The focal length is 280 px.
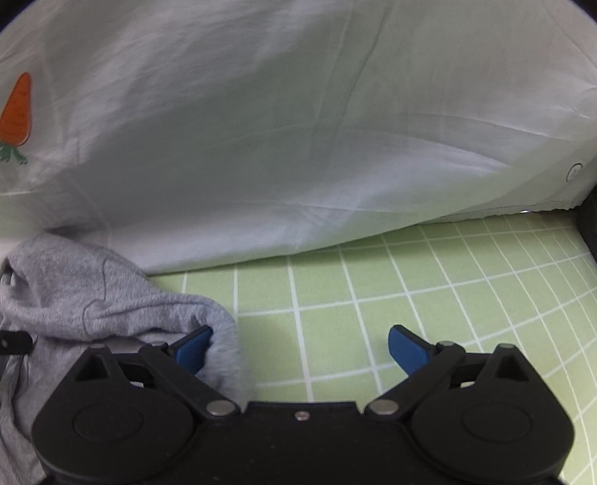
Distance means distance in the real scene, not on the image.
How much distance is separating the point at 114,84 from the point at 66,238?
143mm

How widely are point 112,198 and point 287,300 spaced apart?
0.129 metres

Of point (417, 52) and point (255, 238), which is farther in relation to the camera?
point (255, 238)

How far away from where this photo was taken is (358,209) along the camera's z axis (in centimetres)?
16.0

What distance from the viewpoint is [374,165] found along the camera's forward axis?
140 millimetres

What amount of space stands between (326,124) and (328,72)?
2.7cm

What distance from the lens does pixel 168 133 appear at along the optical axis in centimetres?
11.2

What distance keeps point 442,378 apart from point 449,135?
12.1cm

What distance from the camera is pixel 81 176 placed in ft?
0.390

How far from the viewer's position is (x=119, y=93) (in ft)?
0.288

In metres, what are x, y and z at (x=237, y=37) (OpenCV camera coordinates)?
(-0.026, -0.086, 0.080)

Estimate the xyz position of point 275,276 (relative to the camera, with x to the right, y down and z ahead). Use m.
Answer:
(-0.019, 0.012, 0.185)

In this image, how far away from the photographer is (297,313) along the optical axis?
0.546 ft

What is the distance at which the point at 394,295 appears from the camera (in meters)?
0.175

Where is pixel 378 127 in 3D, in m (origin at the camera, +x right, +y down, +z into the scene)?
(0.036, -0.064, 0.122)

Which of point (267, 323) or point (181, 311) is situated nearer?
point (181, 311)

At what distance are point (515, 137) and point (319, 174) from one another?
0.124 metres

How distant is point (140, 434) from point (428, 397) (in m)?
0.069

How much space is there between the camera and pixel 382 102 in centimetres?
11.0

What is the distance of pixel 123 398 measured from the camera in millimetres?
50

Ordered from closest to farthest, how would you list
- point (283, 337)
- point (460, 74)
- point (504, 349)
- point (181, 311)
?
point (504, 349), point (460, 74), point (181, 311), point (283, 337)

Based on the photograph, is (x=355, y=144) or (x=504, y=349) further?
(x=355, y=144)

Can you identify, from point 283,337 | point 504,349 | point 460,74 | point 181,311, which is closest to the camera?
point 504,349
